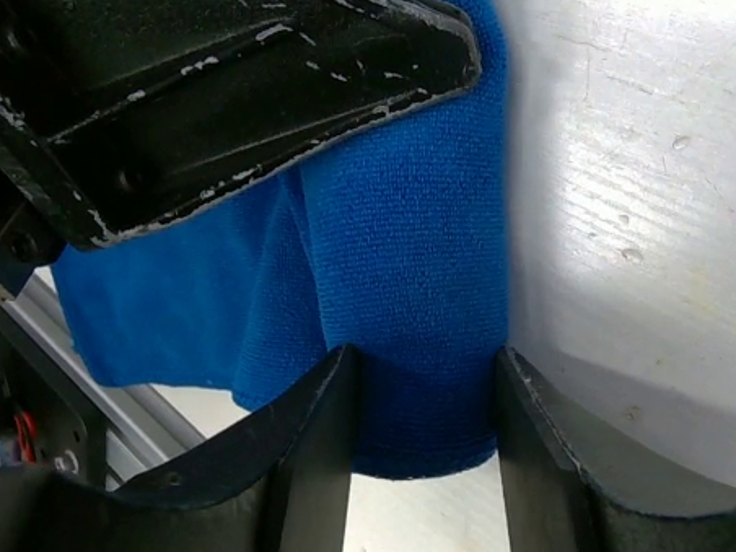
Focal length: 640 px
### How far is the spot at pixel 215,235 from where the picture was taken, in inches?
around 8.0 in

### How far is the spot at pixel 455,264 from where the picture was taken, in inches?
around 5.4 in

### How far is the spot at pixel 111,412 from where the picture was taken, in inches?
around 13.0 in

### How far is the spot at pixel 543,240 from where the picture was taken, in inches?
around 5.7 in

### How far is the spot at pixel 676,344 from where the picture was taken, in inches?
around 5.0 in

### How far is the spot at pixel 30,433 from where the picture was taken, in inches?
around 14.9 in

